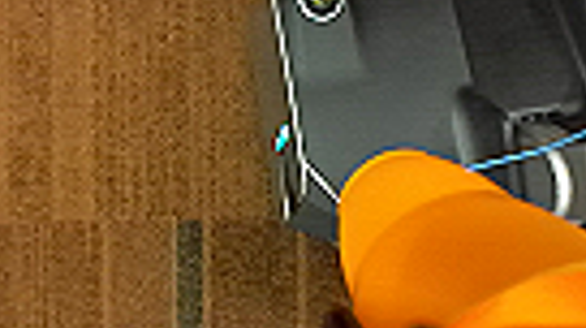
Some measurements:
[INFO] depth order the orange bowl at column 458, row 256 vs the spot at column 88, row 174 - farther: spot at column 88, row 174
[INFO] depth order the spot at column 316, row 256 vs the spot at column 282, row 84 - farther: spot at column 316, row 256
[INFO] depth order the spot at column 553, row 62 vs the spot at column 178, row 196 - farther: spot at column 178, row 196
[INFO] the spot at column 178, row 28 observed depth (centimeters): 70
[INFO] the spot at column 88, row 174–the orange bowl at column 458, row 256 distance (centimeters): 69
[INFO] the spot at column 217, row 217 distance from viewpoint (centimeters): 70
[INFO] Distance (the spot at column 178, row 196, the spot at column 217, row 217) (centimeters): 8
